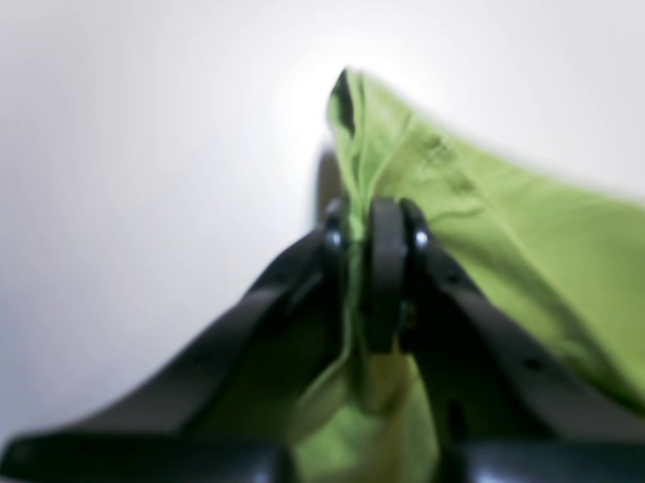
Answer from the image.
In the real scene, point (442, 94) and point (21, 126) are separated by 0.202m, point to point.
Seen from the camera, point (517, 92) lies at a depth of 0.184m.
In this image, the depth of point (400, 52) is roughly 0.190m.
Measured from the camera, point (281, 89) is 0.186m away.
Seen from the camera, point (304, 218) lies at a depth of 0.171m.
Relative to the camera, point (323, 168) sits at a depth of 0.176m.
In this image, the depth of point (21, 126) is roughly 0.185m.
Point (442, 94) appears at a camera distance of 0.184m.
